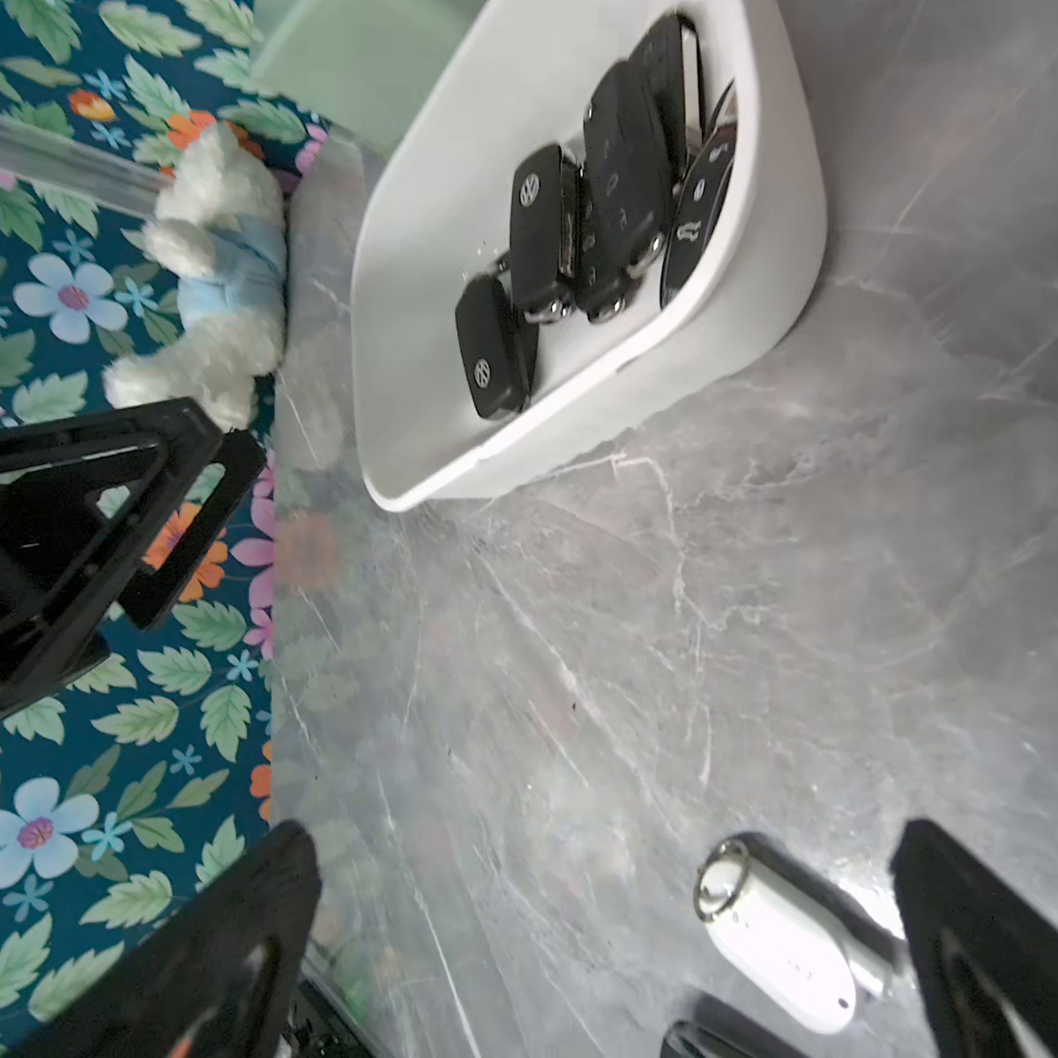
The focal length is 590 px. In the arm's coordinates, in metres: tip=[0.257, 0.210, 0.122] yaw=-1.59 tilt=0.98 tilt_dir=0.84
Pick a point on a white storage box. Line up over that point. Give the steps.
White storage box: pixel (540, 49)
Going straight down, the gripper lands at: (893, 738)
Offset right in the image ~ -0.106 m
Offset up in the image ~ 0.244 m
Image right, in the arm's axes = (cos(yaw), sin(yaw)) = (cos(-1.59), sin(-1.59)) = (-0.019, -1.000)
Image up, in the arm's axes = (-sin(yaw), cos(yaw)) = (1.000, -0.019)
Move = offset right * image right + offset up * image up = -0.106 * (-0.019, -1.000) + 0.244 * (1.000, -0.019) = (0.246, 0.101) m
New position = tip + move = (0.257, 0.210) + (0.246, 0.101) = (0.503, 0.311) m
Length of the move = sqrt(0.246**2 + 0.101**2) = 0.266 m
Lined up before moving (within 0.02 m)? 0.266 >= 0.02, so no
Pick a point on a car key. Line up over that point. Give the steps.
Car key: pixel (546, 178)
Going straight down, the gripper lands at: (893, 738)
Offset right in the image ~ -0.116 m
Offset up in the image ~ 0.203 m
Image right, in the arm's axes = (cos(yaw), sin(yaw)) = (cos(-1.59), sin(-1.59)) = (-0.019, -1.000)
Image up, in the arm's axes = (-sin(yaw), cos(yaw)) = (1.000, -0.019)
Move = offset right * image right + offset up * image up = -0.116 * (-0.019, -1.000) + 0.203 * (1.000, -0.019) = (0.205, 0.112) m
New position = tip + move = (0.257, 0.210) + (0.205, 0.112) = (0.462, 0.322) m
Length of the move = sqrt(0.205**2 + 0.112**2) = 0.234 m
Lined up before moving (within 0.02 m)? 0.234 >= 0.02, so no
